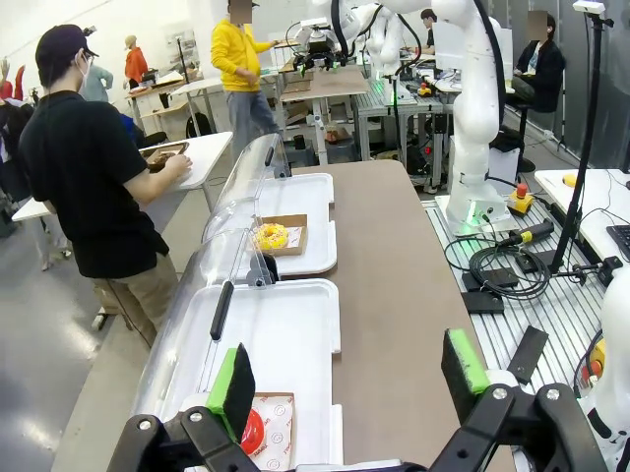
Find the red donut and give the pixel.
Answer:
(252, 433)

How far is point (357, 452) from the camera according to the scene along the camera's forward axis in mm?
443

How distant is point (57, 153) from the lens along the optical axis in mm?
775

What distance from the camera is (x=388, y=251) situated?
79.7 centimetres

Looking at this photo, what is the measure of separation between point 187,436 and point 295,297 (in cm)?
61.4

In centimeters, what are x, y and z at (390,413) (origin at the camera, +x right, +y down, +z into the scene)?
(11.5, 26.1, 48.8)

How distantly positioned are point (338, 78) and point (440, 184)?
1194mm

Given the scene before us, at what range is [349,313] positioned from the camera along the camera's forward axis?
662 millimetres

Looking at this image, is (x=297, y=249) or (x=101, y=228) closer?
(x=297, y=249)

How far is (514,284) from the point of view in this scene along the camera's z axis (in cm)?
83.2

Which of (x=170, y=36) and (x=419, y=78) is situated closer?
(x=419, y=78)

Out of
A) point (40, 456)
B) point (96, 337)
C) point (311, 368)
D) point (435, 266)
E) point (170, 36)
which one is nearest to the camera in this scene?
point (311, 368)

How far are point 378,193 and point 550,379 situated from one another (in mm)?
674

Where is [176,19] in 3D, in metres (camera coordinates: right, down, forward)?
(-1.835, -2.968, 3.875)

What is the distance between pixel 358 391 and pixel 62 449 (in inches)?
66.14

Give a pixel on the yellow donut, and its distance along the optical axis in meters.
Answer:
(272, 234), 0.851 meters

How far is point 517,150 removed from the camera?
205.5 centimetres

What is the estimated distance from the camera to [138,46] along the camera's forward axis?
12.302 ft

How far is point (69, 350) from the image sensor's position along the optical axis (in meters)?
1.763
